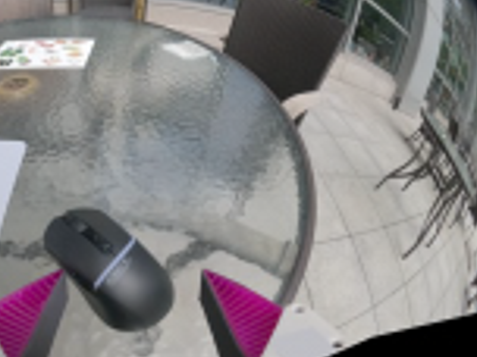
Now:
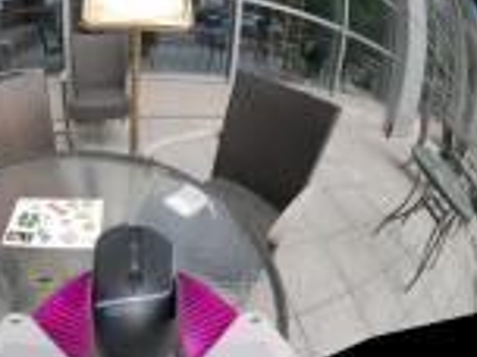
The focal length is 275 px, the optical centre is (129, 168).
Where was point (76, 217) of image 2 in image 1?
[63, 49]
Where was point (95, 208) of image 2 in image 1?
[85, 44]
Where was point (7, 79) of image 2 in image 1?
out of view
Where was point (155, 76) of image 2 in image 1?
[165, 1]
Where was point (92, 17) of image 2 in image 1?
out of view
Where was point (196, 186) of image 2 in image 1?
[198, 44]
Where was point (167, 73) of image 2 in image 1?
[178, 0]
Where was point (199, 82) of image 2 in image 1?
[209, 13]
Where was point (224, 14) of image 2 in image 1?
out of view
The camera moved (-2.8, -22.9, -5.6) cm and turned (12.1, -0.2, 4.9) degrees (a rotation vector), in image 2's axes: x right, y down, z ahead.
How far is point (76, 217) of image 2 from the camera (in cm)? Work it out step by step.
In image 1: (63, 49)
Lens distortion: too large to triangulate
Depth by eye ≈ 61.2 cm
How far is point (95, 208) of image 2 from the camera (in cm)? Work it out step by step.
In image 1: (85, 44)
Lens distortion: too large to triangulate
Depth by eye ≈ 64.1 cm
